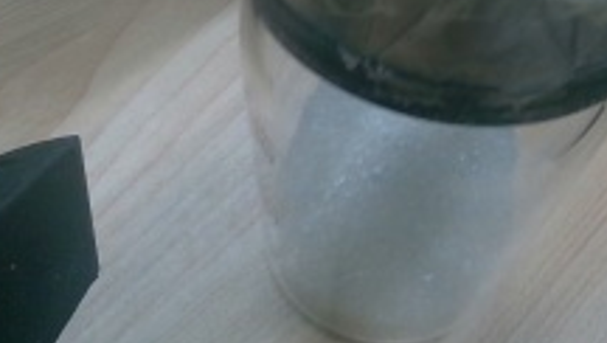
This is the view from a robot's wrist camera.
> Say how far the surface at [591, 302] is from the surface at [574, 246]. Measure in mm. Just the number.
16
> depth of the surface at [200, 327]
Measure in mm. Just the number.
156
> What's the difference between how far the surface at [54, 21] is and how far the surface at [591, 302] is from the camera (mm)? Just the number.
46
